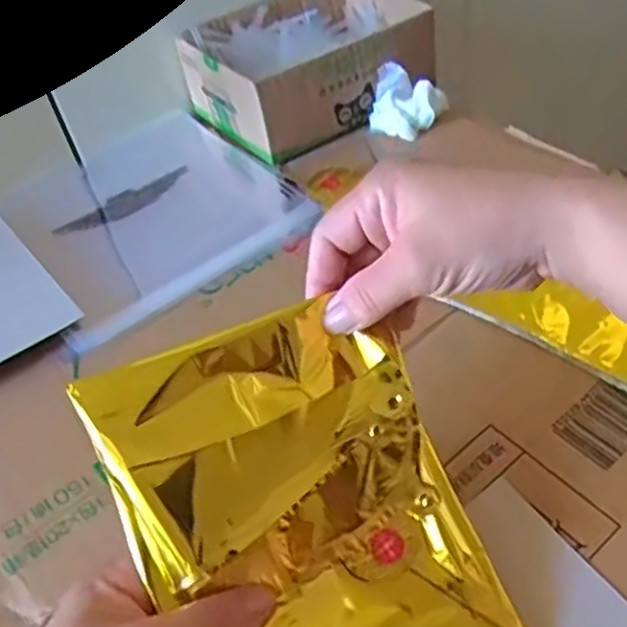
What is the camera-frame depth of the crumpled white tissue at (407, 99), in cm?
58.9
